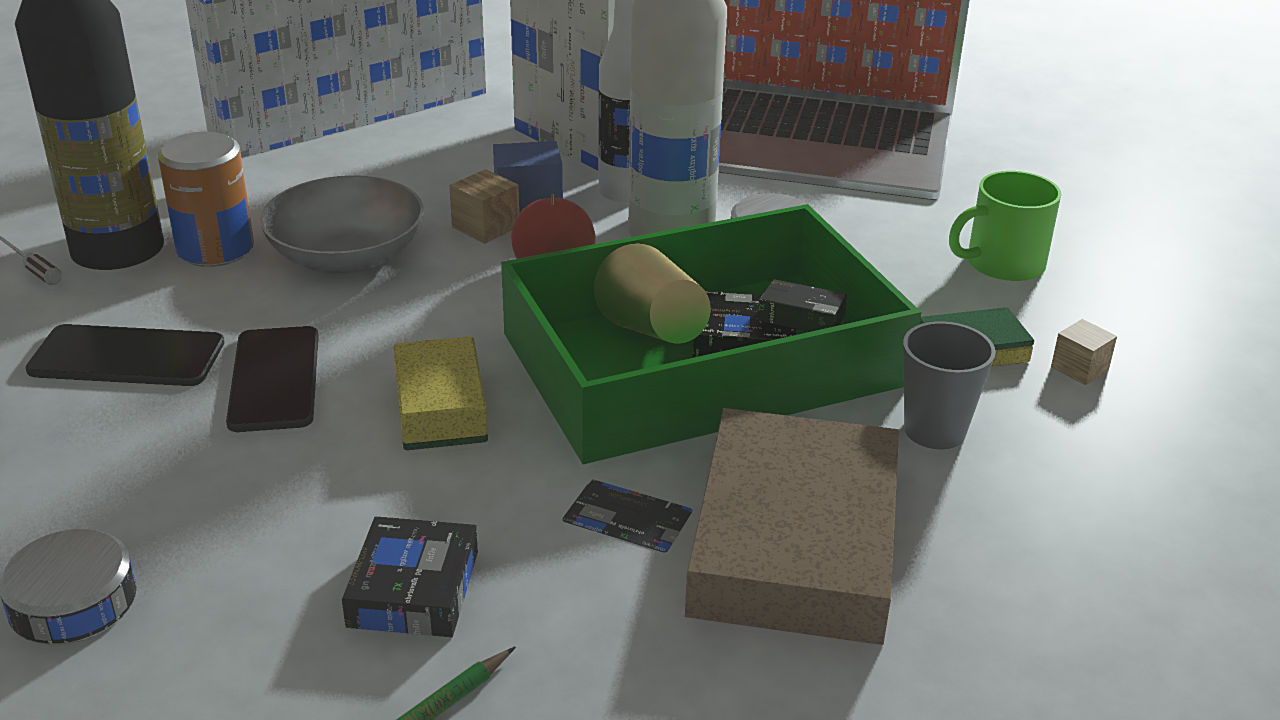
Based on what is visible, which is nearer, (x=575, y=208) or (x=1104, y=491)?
(x=1104, y=491)

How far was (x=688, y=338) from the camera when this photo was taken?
1.186 m

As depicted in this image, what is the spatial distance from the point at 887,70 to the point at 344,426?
32.12 inches

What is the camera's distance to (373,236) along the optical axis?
1.412 meters

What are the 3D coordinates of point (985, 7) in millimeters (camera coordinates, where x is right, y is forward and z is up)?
(477, 1972, 486)

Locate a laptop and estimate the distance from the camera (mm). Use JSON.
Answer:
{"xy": [841, 92], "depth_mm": 1675}

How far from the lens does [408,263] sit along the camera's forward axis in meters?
1.379

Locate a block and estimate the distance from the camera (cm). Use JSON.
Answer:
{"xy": [530, 169], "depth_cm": 143.9}

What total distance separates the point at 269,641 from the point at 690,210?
2.018ft

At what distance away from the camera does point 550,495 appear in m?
1.098

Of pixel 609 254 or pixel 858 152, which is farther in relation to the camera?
pixel 858 152

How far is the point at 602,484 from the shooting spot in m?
1.108

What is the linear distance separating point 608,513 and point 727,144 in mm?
623

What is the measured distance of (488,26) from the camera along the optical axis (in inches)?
74.07

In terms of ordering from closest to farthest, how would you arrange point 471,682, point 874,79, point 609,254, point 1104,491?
point 471,682, point 1104,491, point 609,254, point 874,79

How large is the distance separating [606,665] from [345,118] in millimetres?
865

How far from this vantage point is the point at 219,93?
1.504 meters

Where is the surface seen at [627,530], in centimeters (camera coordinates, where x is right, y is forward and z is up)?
(-0.9, 106.5, -12.7)

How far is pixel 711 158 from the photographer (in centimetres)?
137.0
